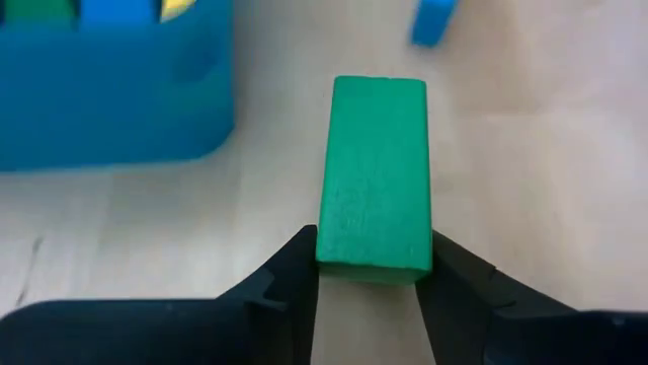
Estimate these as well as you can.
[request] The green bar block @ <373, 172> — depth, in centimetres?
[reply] 8.6 centimetres
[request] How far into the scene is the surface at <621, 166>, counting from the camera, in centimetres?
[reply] 14.4 centimetres
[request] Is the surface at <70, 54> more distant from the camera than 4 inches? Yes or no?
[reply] No
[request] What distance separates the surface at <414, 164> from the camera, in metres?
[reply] 0.087 metres
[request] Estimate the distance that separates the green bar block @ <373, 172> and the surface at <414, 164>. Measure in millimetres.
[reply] 11 millimetres
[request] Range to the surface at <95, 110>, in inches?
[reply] 3.6 inches
